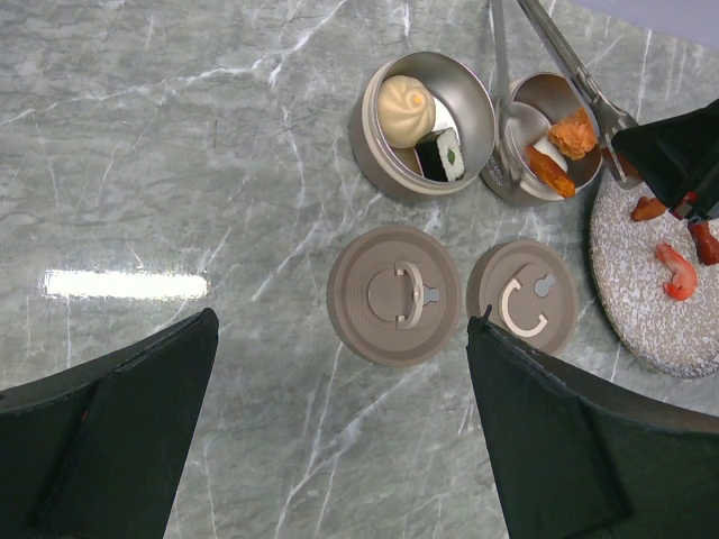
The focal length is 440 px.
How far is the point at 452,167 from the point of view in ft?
1.181

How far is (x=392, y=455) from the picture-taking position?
362mm

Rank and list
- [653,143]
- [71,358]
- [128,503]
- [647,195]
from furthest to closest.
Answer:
[647,195]
[653,143]
[71,358]
[128,503]

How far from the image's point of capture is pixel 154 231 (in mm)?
315

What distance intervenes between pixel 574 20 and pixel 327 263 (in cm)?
40.4

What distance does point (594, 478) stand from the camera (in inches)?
2.71

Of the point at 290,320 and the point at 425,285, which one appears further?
the point at 425,285

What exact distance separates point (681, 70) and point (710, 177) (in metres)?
0.383

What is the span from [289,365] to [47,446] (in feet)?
0.895

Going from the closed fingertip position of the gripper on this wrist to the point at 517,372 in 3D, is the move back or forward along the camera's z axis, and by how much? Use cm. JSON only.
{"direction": "back", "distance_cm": 4.7}

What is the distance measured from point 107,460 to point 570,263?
0.451 metres

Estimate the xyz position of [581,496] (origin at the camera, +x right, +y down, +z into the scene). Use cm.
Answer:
(3.7, 3.8, 7.3)

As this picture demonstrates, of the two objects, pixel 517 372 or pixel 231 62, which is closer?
pixel 517 372

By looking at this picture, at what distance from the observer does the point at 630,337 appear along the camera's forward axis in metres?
0.448

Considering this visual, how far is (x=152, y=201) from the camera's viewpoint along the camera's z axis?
317 mm

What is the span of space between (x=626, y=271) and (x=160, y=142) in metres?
0.463

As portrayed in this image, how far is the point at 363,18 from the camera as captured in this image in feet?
1.286

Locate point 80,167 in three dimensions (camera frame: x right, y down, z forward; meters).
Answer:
(-0.193, -0.073, 0.302)

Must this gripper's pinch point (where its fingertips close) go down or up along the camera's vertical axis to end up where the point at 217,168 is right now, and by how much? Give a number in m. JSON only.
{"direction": "up", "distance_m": 0.097}

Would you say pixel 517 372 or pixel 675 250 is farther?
pixel 675 250

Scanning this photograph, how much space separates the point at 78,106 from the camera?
0.305m

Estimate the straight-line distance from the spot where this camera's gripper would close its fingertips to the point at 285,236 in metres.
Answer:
0.210

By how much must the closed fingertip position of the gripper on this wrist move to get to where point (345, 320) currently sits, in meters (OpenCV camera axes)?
(-0.004, 0.020, 0.197)

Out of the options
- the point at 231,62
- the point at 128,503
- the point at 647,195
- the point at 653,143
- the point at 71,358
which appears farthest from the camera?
the point at 647,195

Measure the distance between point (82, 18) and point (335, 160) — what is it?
8.15 inches

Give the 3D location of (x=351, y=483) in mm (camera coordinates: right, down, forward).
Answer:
(-5, 168, 347)

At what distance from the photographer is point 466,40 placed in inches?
16.94
